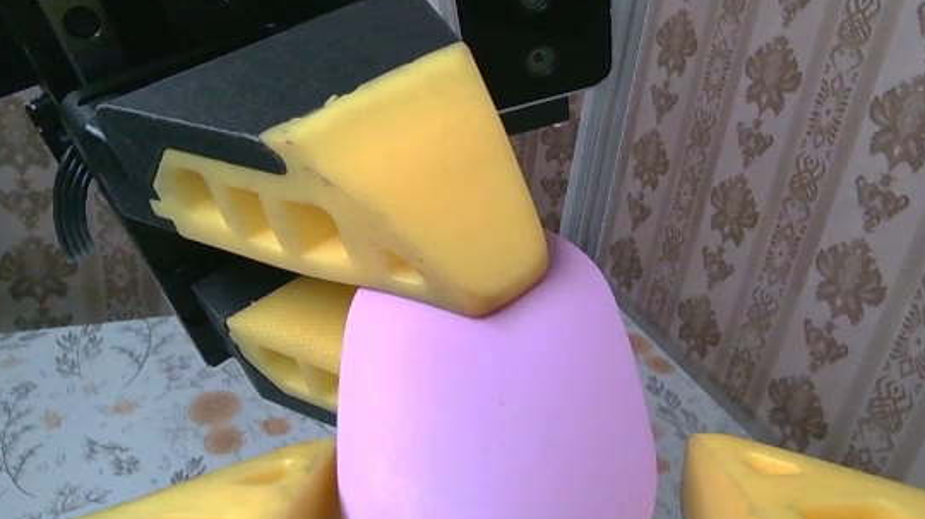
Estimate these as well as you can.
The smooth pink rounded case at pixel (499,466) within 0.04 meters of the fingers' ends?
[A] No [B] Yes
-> B
